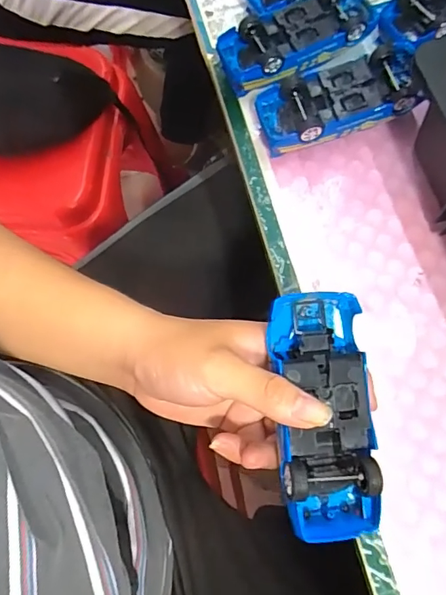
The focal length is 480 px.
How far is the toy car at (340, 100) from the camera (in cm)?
38.7
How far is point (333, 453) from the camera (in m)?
0.254
